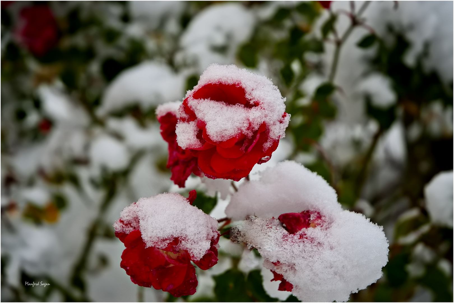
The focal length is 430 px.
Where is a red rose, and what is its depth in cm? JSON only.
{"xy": [231, 121], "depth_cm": 23.4}
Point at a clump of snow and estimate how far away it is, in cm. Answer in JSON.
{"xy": [283, 193], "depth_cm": 28.2}
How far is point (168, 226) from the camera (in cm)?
24.2
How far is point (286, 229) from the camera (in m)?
0.26
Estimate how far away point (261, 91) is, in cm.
23.9
